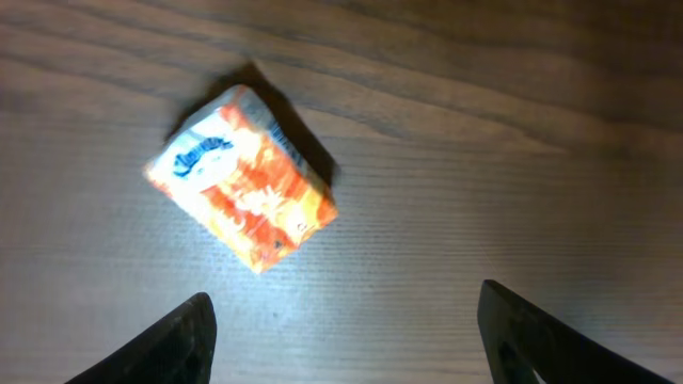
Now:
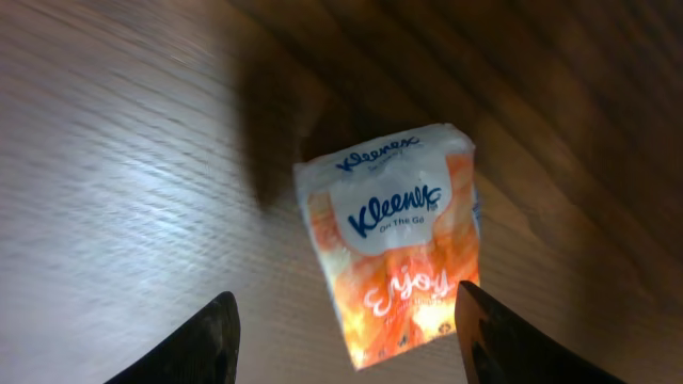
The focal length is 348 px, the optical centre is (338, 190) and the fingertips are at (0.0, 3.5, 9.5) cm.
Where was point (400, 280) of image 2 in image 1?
[242, 202]
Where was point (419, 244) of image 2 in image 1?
[235, 176]
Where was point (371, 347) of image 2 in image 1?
[253, 255]
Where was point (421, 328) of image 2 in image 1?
[286, 232]
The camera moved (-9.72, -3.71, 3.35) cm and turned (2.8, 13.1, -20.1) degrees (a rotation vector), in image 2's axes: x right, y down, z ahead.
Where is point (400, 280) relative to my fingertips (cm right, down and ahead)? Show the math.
Match in image 1: (242, 202)
Lens distortion: small
With the camera's turn undone = (242, 202) rotated by (-2.8, -13.1, 20.1) degrees = (149, 169)
Disparity in x = 149 - 400 = -251 px
Pixels from centre = 149 - 338 = -189 px
Depth = (focal length * move right - pixels from centre * move ahead) / disparity = (348 * (-9.72) - (-189) * 3.35) / (-251) = (-3382.56 - (-633.15)) / (-251) = -2749.41 / (-251) = 11.0 cm
Right of the camera = (x - centre x) * depth / focal length = (400 - 338) * 11.0 / 348 = 2.0 cm
Down from the camera = (y - centre y) * depth / focal length = (280 - 190) * 11.0 / 348 = 2.8 cm
From the fingertips = (right, down, depth) - fingertips = (2.0, 2.8, 11.0) - (0.0, 3.5, 9.5) = (2.0, -0.7, 1.5) cm
Between the fingers? no
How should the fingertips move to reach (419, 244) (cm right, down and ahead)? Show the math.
Match in image 1: (235, 176)
Lens distortion: small
With the camera's turn undone = (235, 176) rotated by (-2.8, -13.1, 20.1) degrees = (152, 140)
Disparity in x = 152 - 419 = -267 px
Pixels from centre = 152 - 338 = -186 px
Depth = (focal length * move right - pixels from centre * move ahead) / disparity = (348 * (-9.72) - (-186) * 3.35) / (-267) = (-3382.56 - (-623.1)) / (-267) = -2759.46 / (-267) = 10.3 cm
Right of the camera = (x - centre x) * depth / focal length = (419 - 338) * 10.3 / 348 = 2.4 cm
Down from the camera = (y - centre y) * depth / focal length = (244 - 190) * 10.3 / 348 = 1.6 cm
From the fingertips = (right, down, depth) - fingertips = (2.4, 1.6, 10.3) - (0.0, 3.5, 9.5) = (2.4, -1.9, 0.8) cm
Between the fingers? no
